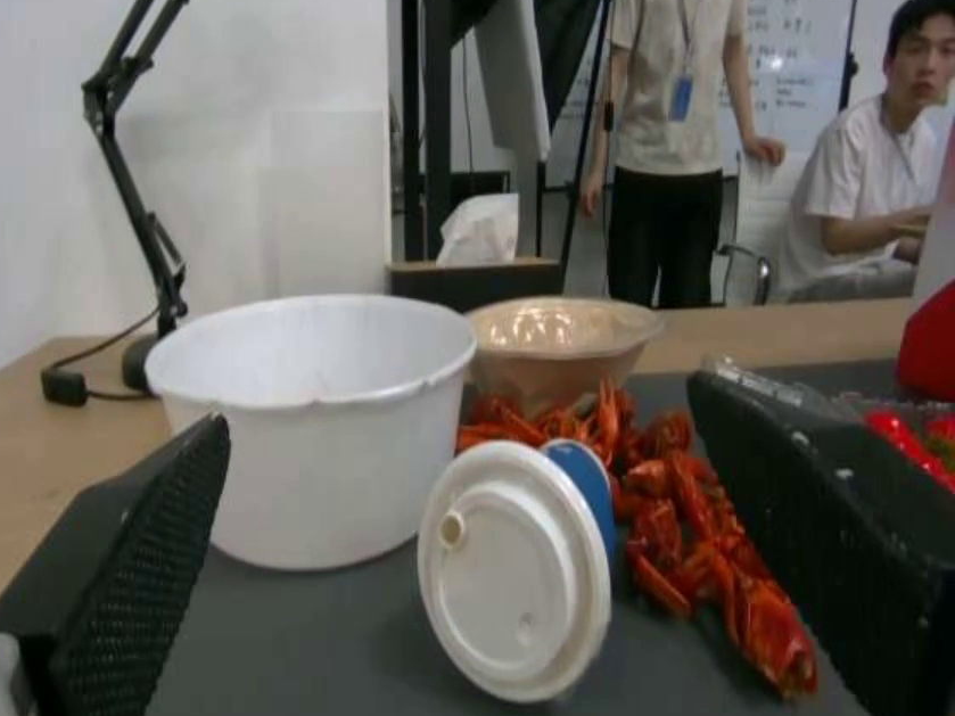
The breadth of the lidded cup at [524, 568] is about 8.5 centimetres.
